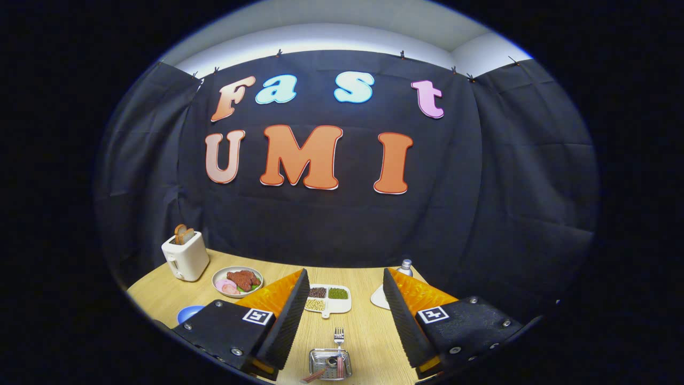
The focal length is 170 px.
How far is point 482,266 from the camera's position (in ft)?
1.760

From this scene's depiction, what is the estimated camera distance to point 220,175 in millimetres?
723

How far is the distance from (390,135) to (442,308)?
73.6 cm

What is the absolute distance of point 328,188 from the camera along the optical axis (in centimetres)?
73.1

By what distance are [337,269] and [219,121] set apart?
1046mm

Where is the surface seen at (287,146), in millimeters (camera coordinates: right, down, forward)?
(-255, -262, 696)

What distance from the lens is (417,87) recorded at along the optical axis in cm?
62.4

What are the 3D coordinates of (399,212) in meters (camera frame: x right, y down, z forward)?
(0.238, 0.063, 0.748)

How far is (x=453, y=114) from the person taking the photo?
635mm

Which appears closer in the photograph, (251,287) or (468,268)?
(251,287)

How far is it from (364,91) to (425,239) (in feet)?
2.775

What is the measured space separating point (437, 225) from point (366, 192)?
15.04 inches

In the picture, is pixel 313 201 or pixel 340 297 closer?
pixel 340 297

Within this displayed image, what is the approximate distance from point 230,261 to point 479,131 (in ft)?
4.461

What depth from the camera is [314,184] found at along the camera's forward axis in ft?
2.389

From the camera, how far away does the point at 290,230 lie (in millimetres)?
770

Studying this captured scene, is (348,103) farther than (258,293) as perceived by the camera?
Yes

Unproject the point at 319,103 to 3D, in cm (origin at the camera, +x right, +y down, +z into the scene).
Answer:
(-11.6, -48.5, 65.7)

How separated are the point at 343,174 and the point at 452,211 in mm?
528

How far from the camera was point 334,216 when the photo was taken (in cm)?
75.4

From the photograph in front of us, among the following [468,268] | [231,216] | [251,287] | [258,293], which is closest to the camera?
[258,293]

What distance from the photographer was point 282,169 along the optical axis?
71.9cm

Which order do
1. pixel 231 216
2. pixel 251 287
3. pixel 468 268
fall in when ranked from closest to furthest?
pixel 251 287
pixel 468 268
pixel 231 216
